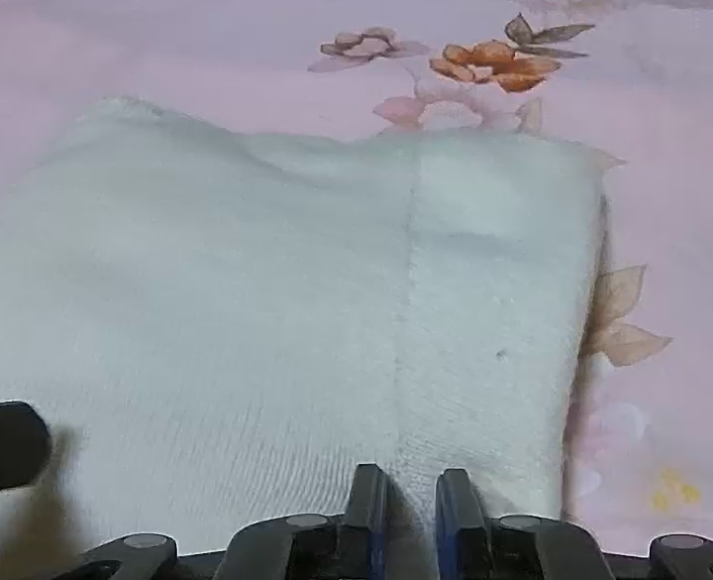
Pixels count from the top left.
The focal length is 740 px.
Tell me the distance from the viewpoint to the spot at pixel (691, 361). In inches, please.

7.7 in

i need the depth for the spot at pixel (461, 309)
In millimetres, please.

162 mm

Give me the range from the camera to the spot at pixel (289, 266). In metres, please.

0.183 m

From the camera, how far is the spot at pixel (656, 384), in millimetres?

191 mm

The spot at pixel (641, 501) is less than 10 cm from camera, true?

nope

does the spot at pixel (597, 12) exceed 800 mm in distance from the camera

nope

